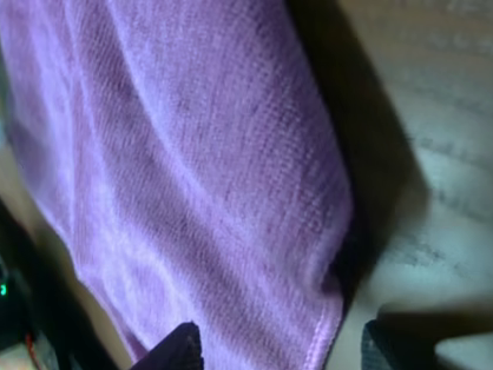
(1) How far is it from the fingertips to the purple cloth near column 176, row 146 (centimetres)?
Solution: The purple cloth near column 176, row 146 is 6.6 centimetres away.
